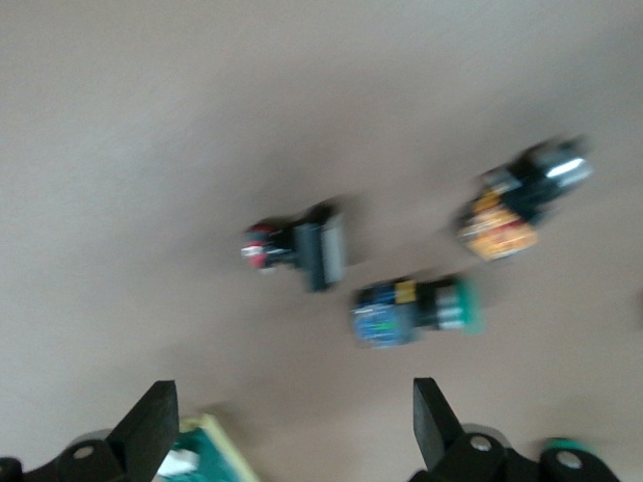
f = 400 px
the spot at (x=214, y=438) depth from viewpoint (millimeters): 365
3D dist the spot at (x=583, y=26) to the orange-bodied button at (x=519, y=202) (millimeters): 94
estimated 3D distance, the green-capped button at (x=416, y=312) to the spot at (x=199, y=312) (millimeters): 169
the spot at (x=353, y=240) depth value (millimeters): 275
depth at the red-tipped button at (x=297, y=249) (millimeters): 258
